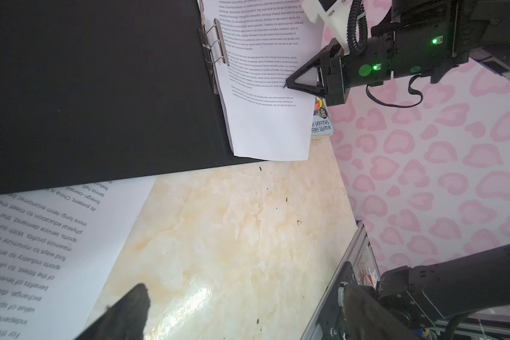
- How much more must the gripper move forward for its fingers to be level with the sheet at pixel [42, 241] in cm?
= 5.1
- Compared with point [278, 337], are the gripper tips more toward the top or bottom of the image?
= top
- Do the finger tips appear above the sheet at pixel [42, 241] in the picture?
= no
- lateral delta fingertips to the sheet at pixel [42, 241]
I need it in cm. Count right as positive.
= -14.2
